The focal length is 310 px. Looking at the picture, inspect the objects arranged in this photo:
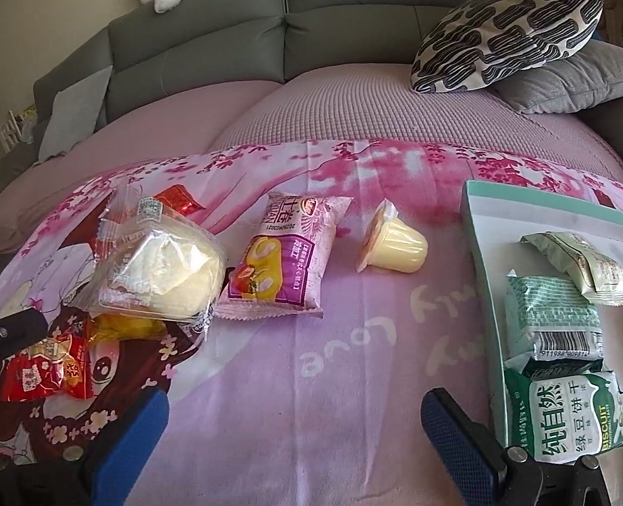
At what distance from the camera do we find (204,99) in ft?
2.35

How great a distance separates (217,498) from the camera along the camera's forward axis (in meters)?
0.10

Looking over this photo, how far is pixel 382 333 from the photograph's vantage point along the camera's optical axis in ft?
0.53

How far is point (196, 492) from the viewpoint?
107 mm

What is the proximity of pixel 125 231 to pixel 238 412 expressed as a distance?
0.370 feet

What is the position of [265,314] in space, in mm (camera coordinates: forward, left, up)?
(164, 25, -34)

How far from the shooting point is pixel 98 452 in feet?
0.17

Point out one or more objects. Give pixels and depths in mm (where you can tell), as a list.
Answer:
- jelly cup [396, 247]: 176 mm
- purple pack [282, 256]: 169 mm
- green-rimmed tray [480, 256]: 155 mm
- pink cartoon cloth [286, 469]: 114 mm
- green biscuit pack [574, 421]
- patterned cushion [509, 35]

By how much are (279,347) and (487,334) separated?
0.381 feet

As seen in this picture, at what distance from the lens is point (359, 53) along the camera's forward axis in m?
0.73

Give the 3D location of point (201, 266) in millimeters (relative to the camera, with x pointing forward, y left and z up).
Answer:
(157, 59, -6)

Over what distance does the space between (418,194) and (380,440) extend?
19.6 centimetres

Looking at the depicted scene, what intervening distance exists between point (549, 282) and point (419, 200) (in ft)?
0.43

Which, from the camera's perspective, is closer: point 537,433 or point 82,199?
point 537,433

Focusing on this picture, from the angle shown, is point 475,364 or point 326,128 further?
point 326,128

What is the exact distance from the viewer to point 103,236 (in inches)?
5.34

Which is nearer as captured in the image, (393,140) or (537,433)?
(537,433)

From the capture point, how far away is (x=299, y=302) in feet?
0.53
